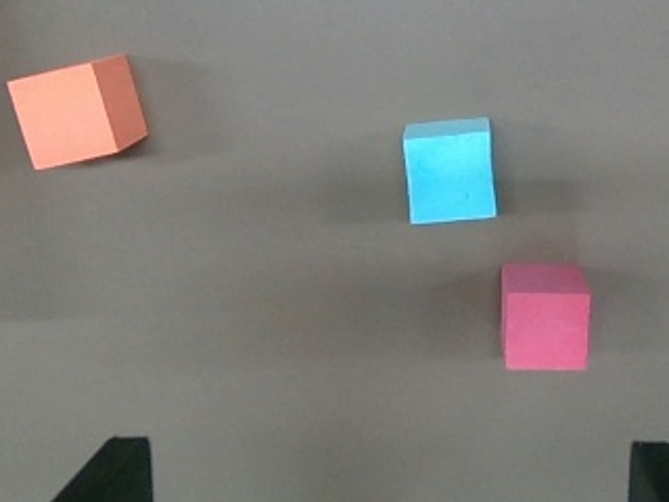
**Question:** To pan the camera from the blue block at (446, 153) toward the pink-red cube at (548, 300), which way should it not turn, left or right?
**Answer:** left

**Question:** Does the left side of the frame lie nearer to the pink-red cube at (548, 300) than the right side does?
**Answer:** no

